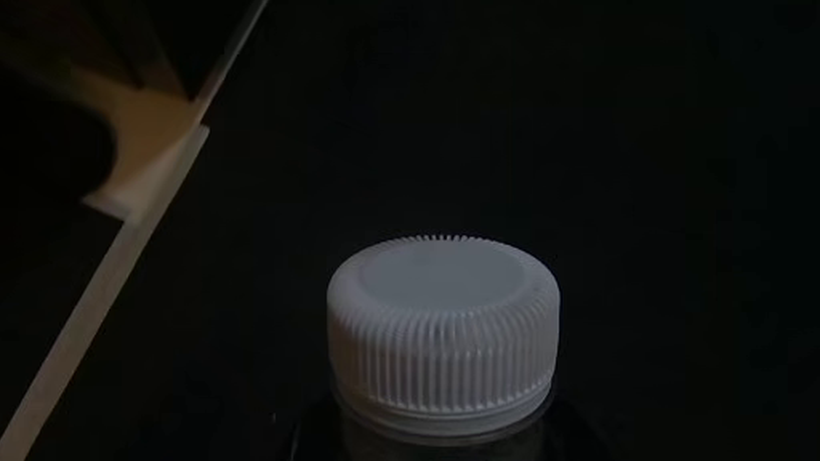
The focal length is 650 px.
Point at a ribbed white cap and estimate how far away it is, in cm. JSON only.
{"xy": [442, 332], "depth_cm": 6.7}
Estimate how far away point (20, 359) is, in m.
0.55
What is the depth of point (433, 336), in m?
0.07
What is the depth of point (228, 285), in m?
0.56
